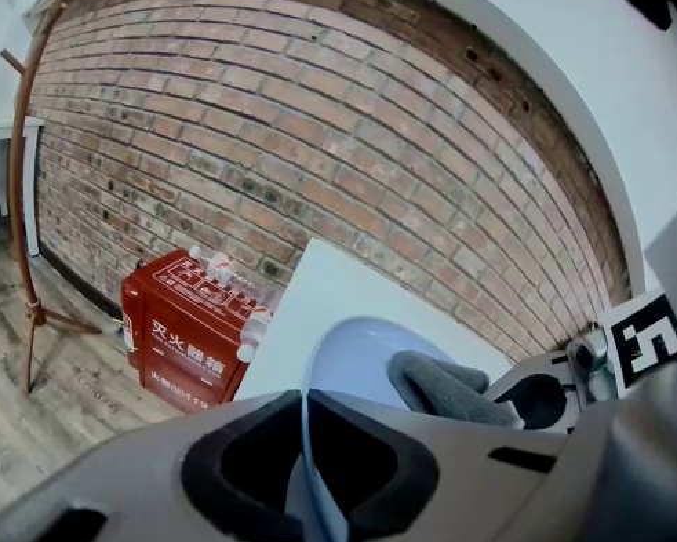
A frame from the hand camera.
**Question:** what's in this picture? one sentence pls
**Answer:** A wrist or hand-held gripper camera view of a pale blue plate and a grey cloth-like item on a white surface, with a red fire extinguisher box holding plastic bottles on top beside it and a brick wall behind.

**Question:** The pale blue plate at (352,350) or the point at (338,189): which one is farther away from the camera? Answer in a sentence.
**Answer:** Given the pale blue plate at (352,350) and the point at (338,189), the farther one from the lens is the point at (338,189).

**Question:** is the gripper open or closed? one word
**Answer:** Closed

